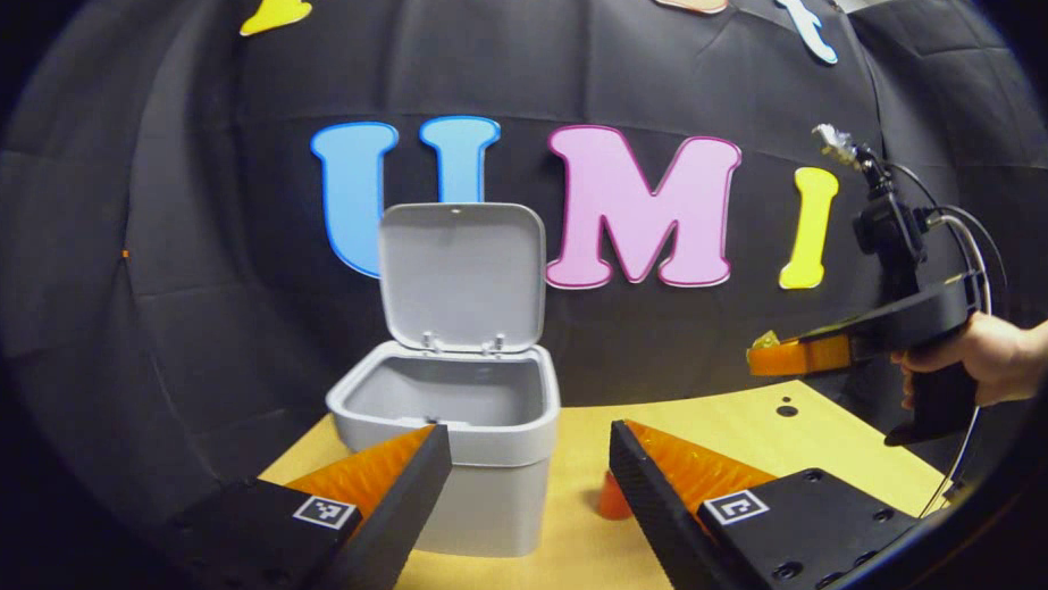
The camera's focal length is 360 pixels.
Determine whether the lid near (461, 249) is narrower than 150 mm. no
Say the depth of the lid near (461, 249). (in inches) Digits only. 16.6
